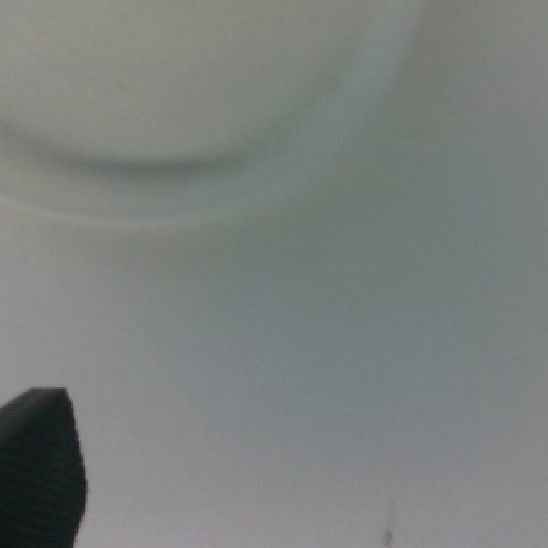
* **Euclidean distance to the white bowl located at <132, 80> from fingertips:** 16.2 cm
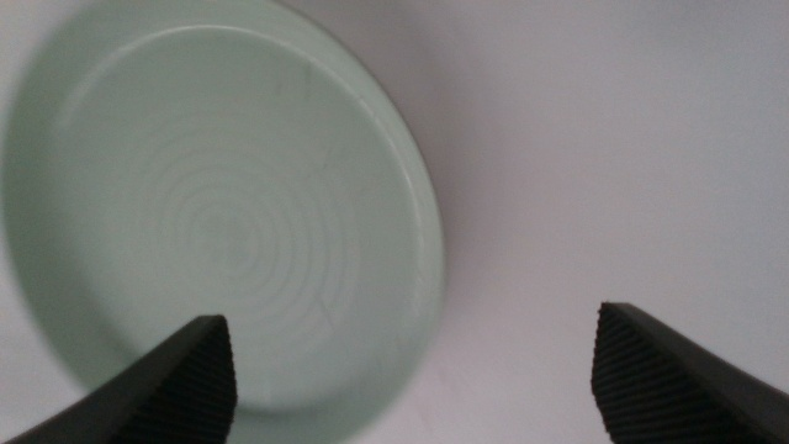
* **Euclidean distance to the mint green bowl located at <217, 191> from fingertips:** 12.4 cm
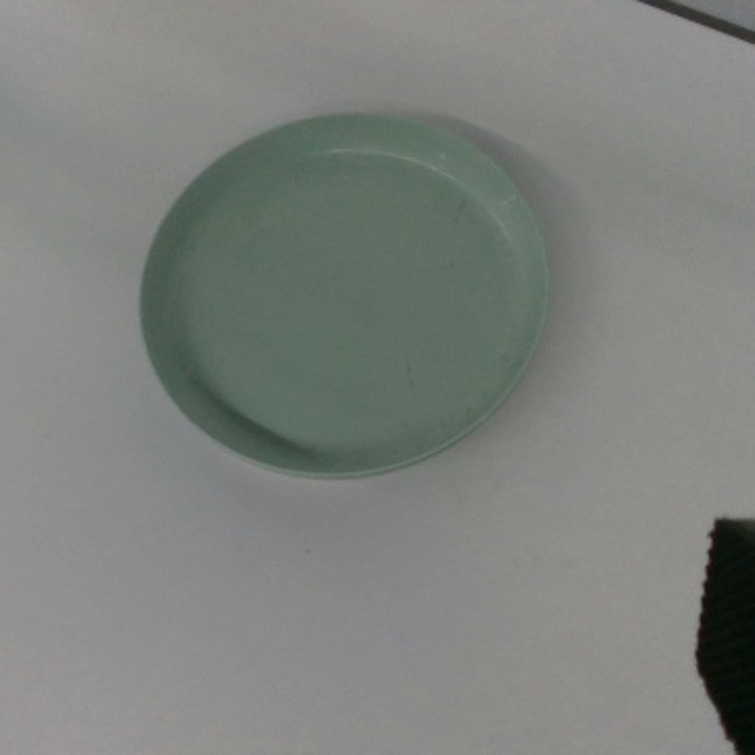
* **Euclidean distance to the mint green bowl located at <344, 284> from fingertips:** 33.4 cm
